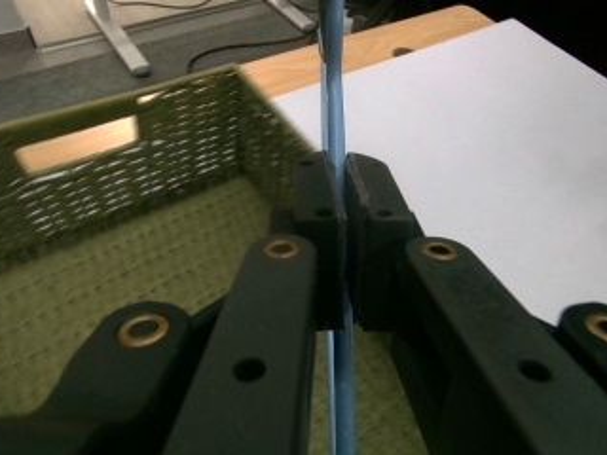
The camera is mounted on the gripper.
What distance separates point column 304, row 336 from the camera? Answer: 59 mm
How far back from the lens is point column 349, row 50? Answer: 616 mm
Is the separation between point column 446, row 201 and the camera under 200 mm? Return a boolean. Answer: False
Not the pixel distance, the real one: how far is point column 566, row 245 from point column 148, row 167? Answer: 414 mm
